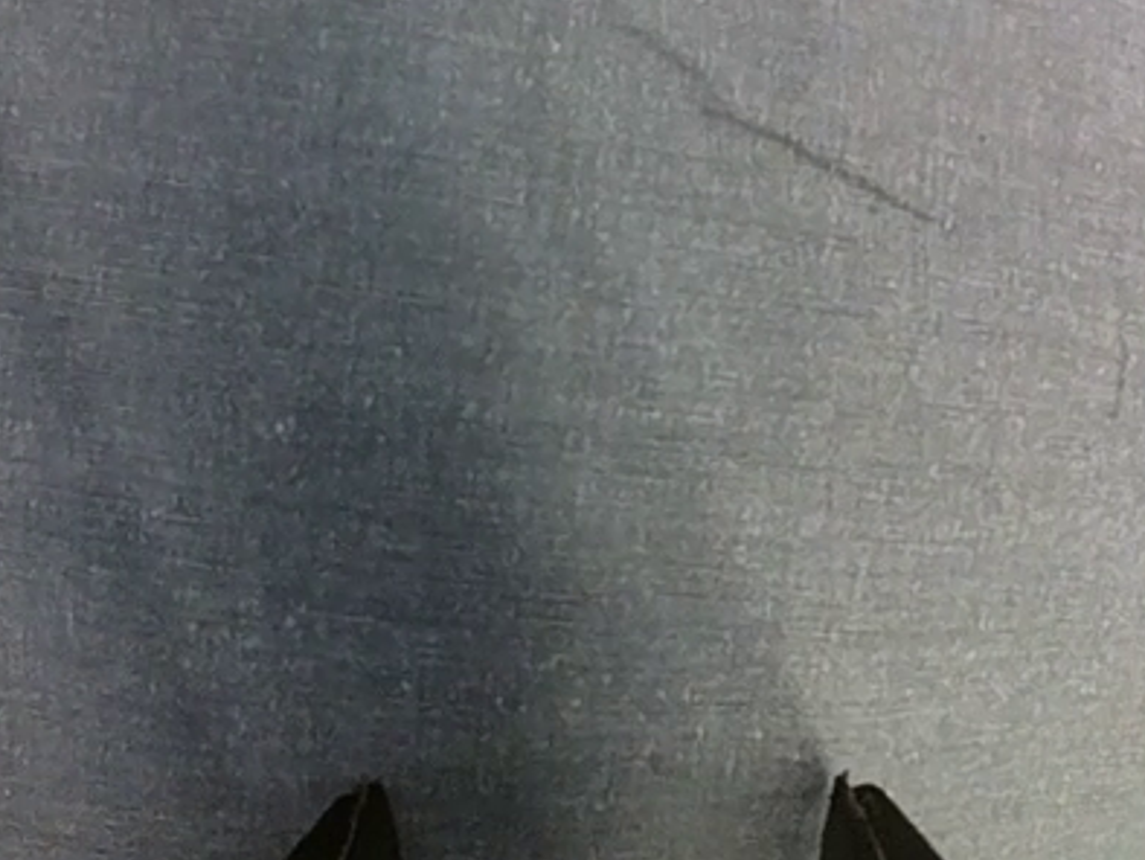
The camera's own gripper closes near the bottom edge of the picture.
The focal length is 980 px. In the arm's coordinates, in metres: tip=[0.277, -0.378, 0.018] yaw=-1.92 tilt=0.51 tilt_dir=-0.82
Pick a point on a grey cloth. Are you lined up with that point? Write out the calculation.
Grey cloth: at (600, 230)
Where the gripper would land: (599, 816)
Gap right in the image ≈ 0.001 m
Gap up in the image ≈ 0.063 m
Image right, in the arm's axes = (cos(yaw), sin(yaw)) = (cos(-1.92), sin(-1.92)) = (-0.342, -0.940)
Image up, in the arm's axes = (-sin(yaw), cos(yaw)) = (0.940, -0.342)
Move = gap right × image right + gap up × image up = 0.001 × (-0.342, -0.940) + 0.063 × (0.940, -0.342) = (0.059, -0.022) m
Target = tip + move = (0.277, -0.378) + (0.059, -0.022) = (0.336, -0.400) m
Length of the move = √(0.059² + (-0.022)²) = 0.063 m
Lined up (within 0.02 m)? 0.063 ≥ 0.02, so no
